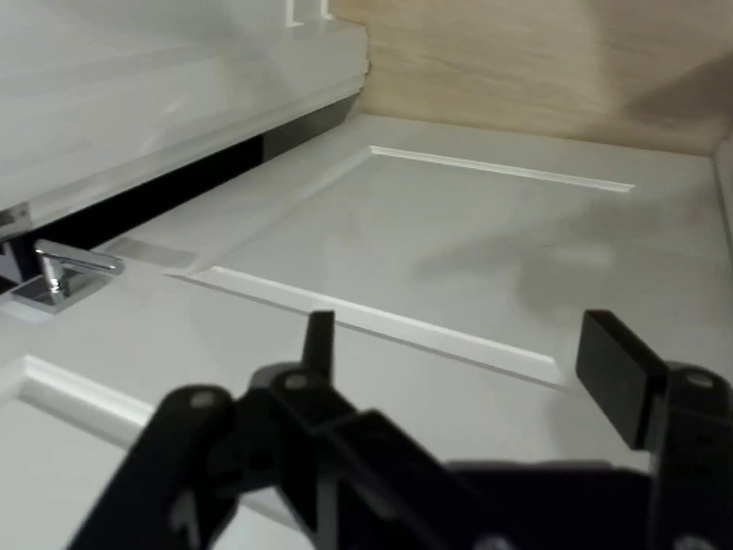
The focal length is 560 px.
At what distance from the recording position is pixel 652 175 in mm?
999

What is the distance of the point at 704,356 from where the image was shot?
0.550m

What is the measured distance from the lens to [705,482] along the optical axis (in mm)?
85

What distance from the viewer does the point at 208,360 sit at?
0.536 meters

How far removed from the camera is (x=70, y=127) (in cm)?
66.1

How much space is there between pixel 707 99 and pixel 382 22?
66.8cm

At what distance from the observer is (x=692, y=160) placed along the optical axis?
3.534ft

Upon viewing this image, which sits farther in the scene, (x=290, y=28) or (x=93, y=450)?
(x=290, y=28)

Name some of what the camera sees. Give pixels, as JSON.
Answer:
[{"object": "handle", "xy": [80, 257]}]

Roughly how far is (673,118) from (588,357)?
1127 mm

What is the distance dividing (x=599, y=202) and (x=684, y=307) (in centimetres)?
29.9

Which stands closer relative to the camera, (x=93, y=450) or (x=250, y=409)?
(x=250, y=409)

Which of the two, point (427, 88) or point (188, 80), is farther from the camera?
point (427, 88)

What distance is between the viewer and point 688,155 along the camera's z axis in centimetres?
110.1

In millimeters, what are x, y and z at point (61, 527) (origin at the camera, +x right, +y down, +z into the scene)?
(-213, 176, 385)

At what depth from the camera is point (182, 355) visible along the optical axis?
0.542 m

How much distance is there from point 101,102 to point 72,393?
0.379 m

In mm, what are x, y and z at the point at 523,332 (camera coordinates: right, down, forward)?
(160, 59, 579)
